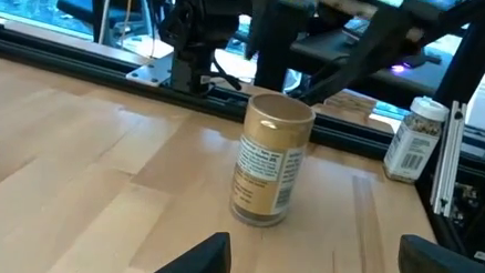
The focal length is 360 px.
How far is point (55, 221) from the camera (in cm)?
29.1
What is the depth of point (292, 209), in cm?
38.1
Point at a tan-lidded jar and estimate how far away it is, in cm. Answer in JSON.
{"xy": [270, 160], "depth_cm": 29.6}
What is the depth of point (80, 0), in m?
2.36
